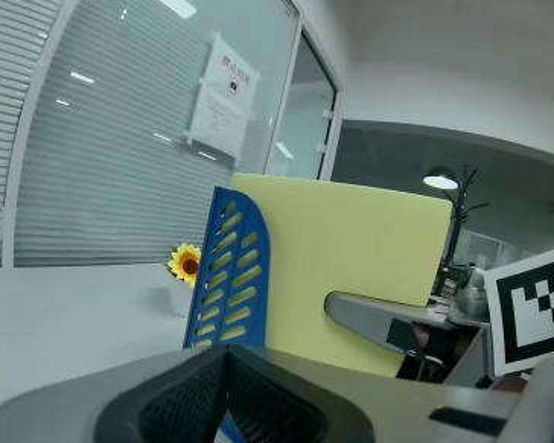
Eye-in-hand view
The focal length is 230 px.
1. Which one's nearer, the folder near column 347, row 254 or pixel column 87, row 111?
the folder near column 347, row 254
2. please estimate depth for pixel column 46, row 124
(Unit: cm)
39.0 centimeters
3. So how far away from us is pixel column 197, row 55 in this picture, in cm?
74.5 centimeters
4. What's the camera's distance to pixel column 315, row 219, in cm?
22.6 centimeters
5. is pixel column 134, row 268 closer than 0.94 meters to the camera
yes
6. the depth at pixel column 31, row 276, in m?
0.361 meters
